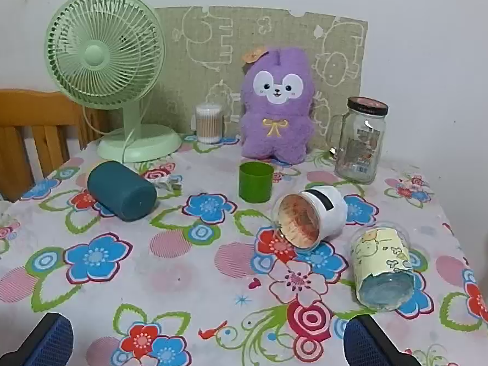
Suppose a coordinate system puts the white cup near (309,215) at a lower x than the dark teal bottle near (122,190). Toward which image side, left or right, does x increase?
=> left
Turned a quarter turn clockwise, would the white cup near (309,215) sit above the green fan in the picture?
=> no
In a photo editor, should I drag the purple plush toy left or right to bring it horizontally closer to the dark teal bottle near (122,190)?
=> left
If a hook dragged the yellow cartoon cup near (383,267) horizontally until it reached the nearer side edge of the picture, would it move left or right?
=> right
When a scanner sweeps this picture from top to bottom, does it reach the green fan later than the green cup near (255,182)?
=> no
A tool is carried from the purple plush toy straight over to the green fan. Does it head right or left in the picture?
=> left
